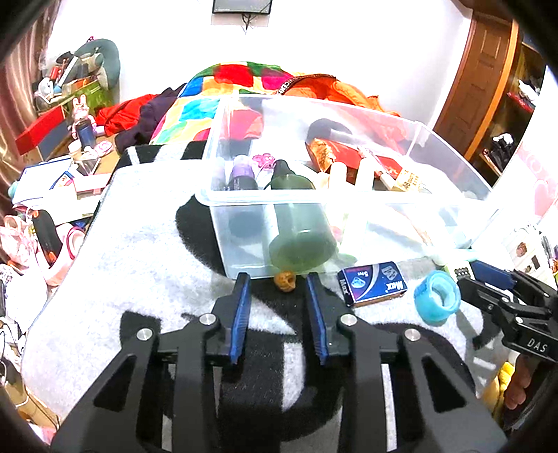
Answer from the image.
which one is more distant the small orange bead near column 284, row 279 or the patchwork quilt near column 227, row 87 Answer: the patchwork quilt
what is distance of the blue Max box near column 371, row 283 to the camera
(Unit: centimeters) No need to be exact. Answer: 13 cm
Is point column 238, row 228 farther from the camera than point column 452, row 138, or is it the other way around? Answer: point column 452, row 138
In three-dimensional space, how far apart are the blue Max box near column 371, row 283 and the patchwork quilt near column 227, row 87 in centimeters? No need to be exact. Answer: 74 cm
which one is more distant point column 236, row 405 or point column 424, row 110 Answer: point column 424, row 110
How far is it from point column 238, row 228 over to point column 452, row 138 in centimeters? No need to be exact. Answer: 240 cm
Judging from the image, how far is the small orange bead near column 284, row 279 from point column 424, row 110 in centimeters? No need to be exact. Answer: 252 cm
